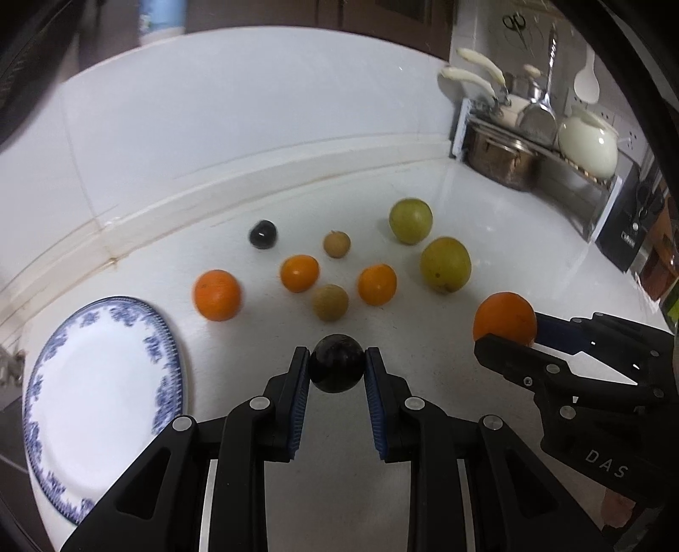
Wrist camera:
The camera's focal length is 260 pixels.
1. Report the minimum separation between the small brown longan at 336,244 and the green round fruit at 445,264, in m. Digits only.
0.067
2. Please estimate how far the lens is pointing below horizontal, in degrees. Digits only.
44
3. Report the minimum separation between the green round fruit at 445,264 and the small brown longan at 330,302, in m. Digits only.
0.071
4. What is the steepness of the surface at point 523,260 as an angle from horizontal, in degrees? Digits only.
0
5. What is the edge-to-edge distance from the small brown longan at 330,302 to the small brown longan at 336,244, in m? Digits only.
0.055
